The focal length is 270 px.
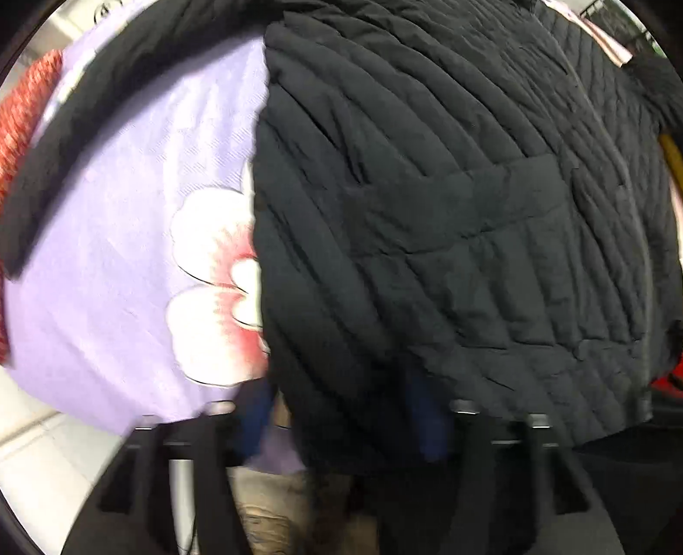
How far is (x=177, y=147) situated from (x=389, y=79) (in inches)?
5.54

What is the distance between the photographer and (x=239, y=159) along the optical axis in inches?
5.49

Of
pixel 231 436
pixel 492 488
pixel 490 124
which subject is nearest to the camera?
pixel 492 488

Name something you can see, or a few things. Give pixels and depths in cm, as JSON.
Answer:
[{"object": "black quilted jacket", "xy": [452, 191], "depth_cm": 11.2}, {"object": "lilac flowered sheet", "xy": [127, 221], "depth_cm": 13.9}]

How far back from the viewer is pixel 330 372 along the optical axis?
11.3 cm

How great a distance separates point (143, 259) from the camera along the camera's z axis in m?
0.139

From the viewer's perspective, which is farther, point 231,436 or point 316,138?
point 316,138

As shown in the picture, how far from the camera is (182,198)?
0.458 ft

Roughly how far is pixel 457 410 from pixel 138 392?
0.198 m

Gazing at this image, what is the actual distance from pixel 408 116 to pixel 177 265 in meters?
0.154

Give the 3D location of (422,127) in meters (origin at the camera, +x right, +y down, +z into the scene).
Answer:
(0.040, -0.076, 0.115)

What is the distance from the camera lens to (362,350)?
11.6cm

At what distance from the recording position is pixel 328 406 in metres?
0.113

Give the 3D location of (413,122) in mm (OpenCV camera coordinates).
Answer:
(36, -78, 115)

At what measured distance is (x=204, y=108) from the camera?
0.139 metres

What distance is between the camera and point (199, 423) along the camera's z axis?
0.063 m

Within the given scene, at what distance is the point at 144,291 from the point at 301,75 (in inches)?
6.52

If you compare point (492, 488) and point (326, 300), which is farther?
point (326, 300)
